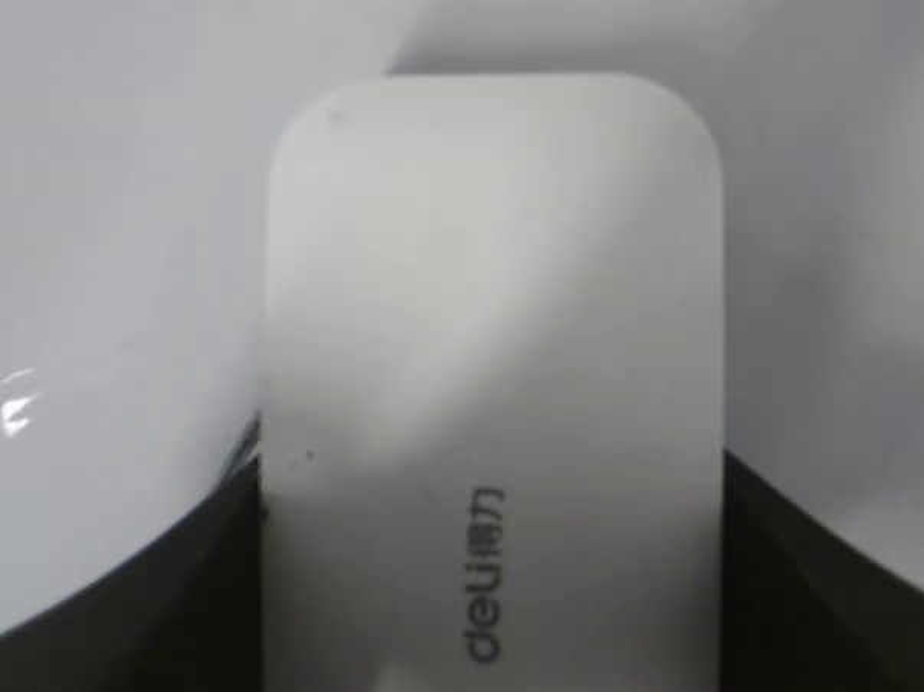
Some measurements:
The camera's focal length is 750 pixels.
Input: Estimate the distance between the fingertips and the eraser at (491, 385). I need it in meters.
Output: 0.031
